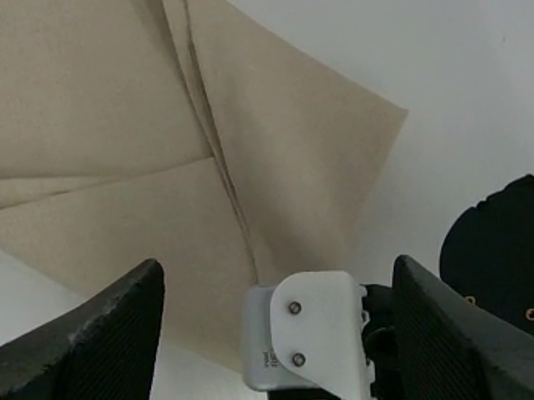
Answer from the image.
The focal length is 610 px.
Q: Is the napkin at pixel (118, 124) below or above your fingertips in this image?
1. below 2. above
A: 2
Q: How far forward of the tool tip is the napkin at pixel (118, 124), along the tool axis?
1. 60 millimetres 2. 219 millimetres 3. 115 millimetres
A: 2
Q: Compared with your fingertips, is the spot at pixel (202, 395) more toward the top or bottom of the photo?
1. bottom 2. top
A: 1
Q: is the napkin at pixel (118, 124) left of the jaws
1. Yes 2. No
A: 1
